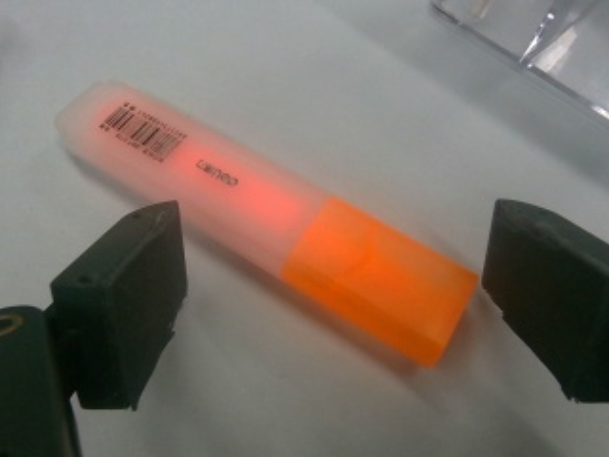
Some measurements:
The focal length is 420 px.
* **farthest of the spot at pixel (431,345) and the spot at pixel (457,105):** the spot at pixel (457,105)
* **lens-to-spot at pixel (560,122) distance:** 13 centimeters
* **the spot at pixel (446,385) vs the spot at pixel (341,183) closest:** the spot at pixel (446,385)
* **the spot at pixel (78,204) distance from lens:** 12 centimeters
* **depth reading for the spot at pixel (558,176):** 12 centimeters
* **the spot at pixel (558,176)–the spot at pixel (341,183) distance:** 6 centimeters
